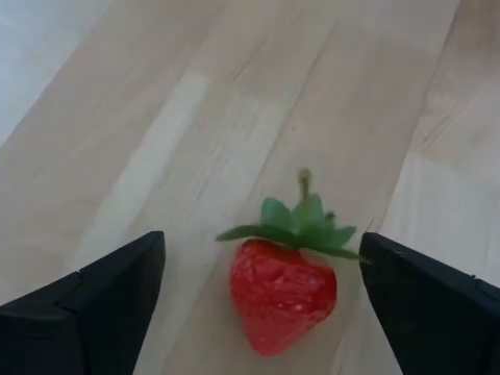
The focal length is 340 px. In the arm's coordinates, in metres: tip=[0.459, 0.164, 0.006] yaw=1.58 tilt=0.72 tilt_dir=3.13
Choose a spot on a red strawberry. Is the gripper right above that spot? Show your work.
Red strawberry: at (282, 292)
Where the gripper would land: (259, 249)
Offset right in the image ≈ 0.005 m
Offset up in the image ≈ -0.014 m
Image right, in the arm's axes = (cos(yaw), sin(yaw)) = (cos(1.58), sin(1.58)) = (-0.009, 1.000)
Image up, in the arm's axes = (-sin(yaw), cos(yaw)) = (-1.000, -0.009)
Move = offset right · image right + offset up · image up = 0.005 · (-0.009, 1.000) + (-0.014) · (-1.000, -0.009) = (0.014, 0.005) m
Goal = tip + move = (0.459, 0.164) + (0.014, 0.005) = (0.473, 0.169) m
Length of the move = √(0.014² + 0.005²) = 0.015 m
Lined up (within 0.02 m)? 0.015 < 0.02, so yes
